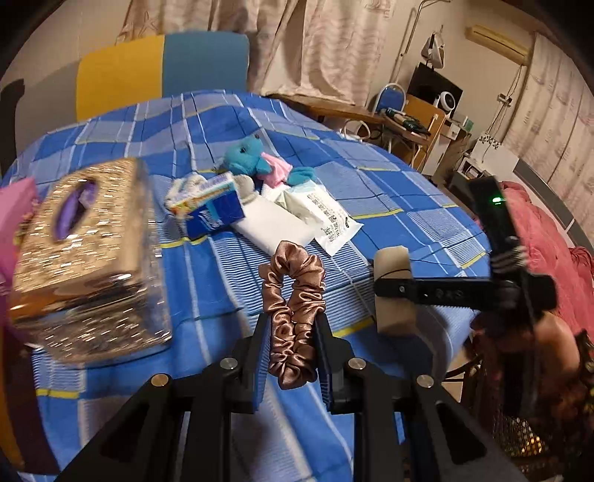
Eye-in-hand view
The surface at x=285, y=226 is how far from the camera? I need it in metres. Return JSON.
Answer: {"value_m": 0.262}
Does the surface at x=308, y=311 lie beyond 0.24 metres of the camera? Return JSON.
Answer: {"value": false}
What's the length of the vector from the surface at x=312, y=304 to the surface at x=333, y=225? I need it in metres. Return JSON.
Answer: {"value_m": 0.183}
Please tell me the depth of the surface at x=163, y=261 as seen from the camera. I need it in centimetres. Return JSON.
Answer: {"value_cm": 21.9}
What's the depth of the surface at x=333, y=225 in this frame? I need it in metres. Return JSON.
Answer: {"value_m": 0.281}
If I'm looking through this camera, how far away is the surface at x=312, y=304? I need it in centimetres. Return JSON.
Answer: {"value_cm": 11.5}
